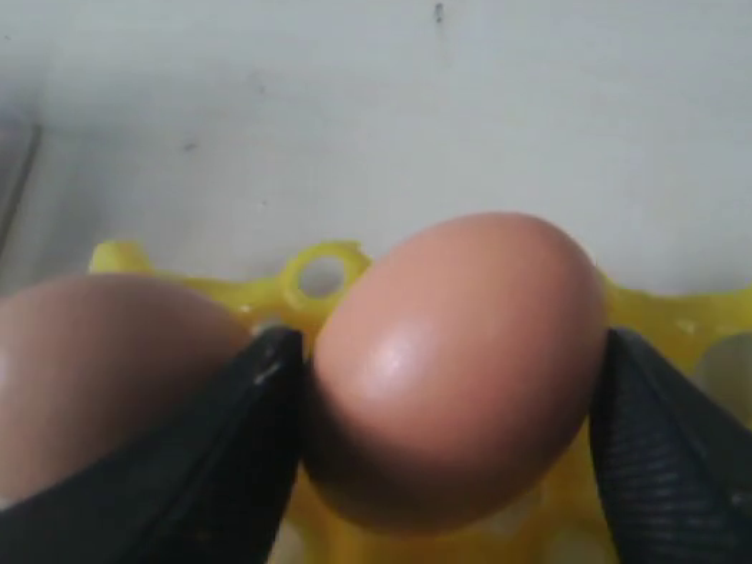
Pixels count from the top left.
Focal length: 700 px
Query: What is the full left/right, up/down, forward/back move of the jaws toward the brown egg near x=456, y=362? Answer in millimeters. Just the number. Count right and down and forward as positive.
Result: 0, -20, -25
